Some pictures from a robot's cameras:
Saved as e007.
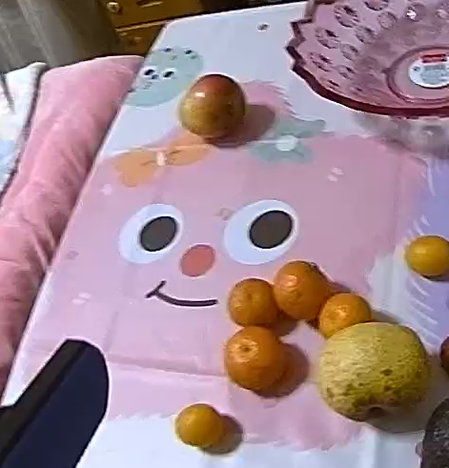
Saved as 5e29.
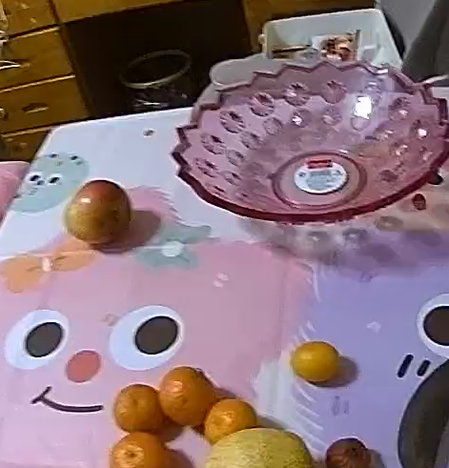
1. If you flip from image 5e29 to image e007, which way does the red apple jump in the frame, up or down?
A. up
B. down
A. up
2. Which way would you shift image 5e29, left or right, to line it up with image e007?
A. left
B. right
B. right
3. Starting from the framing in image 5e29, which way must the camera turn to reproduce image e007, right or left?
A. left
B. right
A. left
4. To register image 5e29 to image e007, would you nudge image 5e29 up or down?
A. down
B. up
B. up
